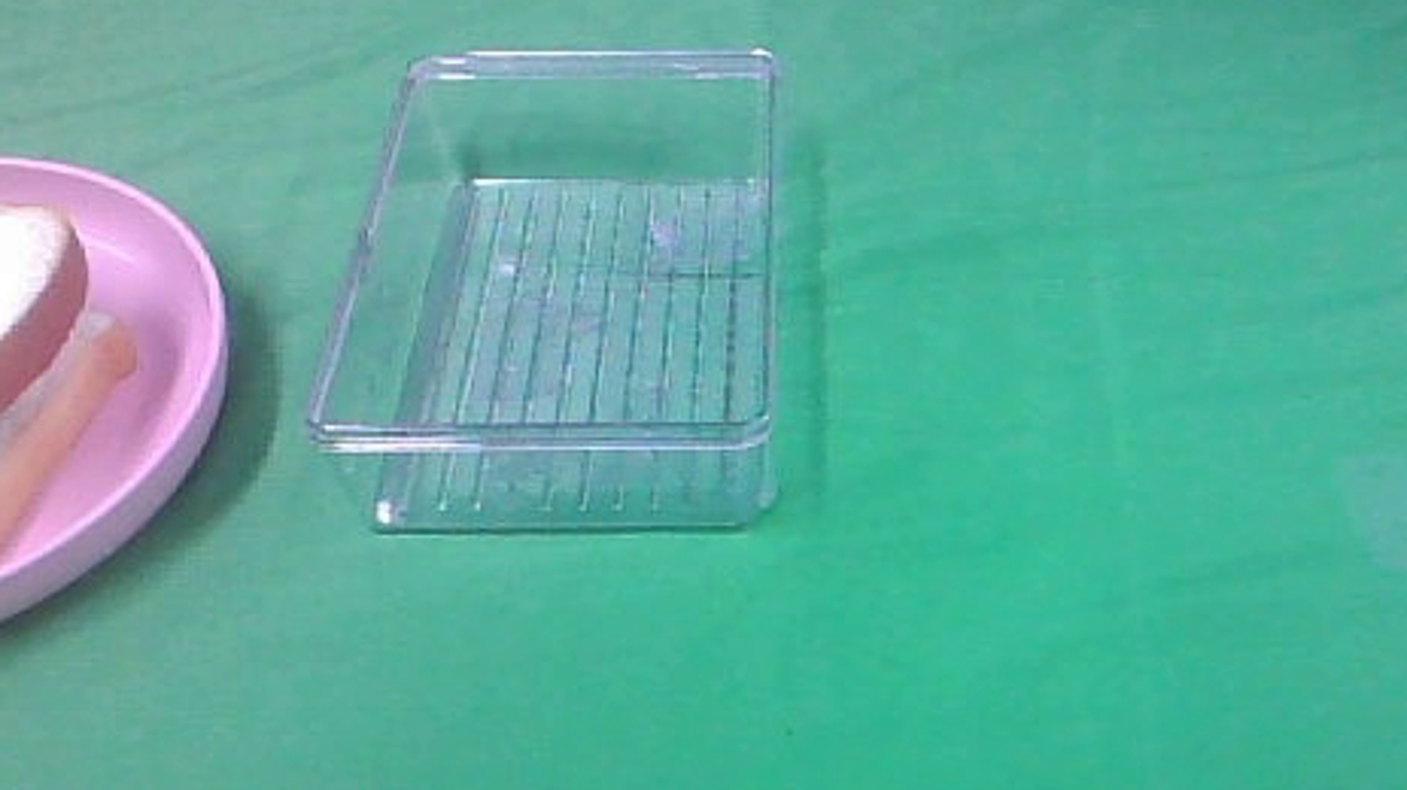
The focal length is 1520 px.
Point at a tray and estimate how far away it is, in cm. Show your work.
Location: (575, 284)
Opposite edges: (343, 294), (777, 289)
Apparent size = √((777 − 343)² + (294 − 289)²) = 434 px
Real size ≈ 14.3 cm
Depth = focal length × real size ÷ apparent size = 1520 × 14.3 ÷ 434 = 50.1 cm
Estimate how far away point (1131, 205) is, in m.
0.57
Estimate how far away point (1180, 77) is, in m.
0.62
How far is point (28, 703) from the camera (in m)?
0.42
